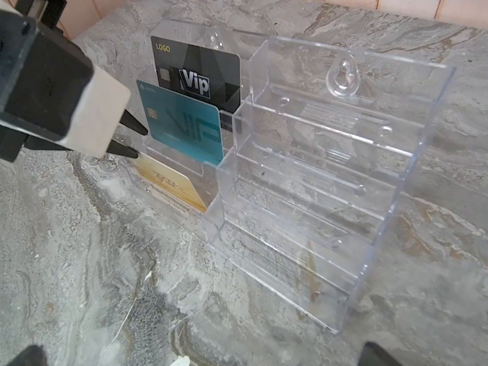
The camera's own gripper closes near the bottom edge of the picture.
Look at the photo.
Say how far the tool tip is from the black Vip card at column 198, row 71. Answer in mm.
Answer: 185 millimeters
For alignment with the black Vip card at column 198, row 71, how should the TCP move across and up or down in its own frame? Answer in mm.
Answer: right by 2 millimeters, up by 47 millimeters
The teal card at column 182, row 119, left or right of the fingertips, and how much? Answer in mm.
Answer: left by 11 millimeters
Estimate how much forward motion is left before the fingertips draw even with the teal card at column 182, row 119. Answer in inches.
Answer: 6.9 inches
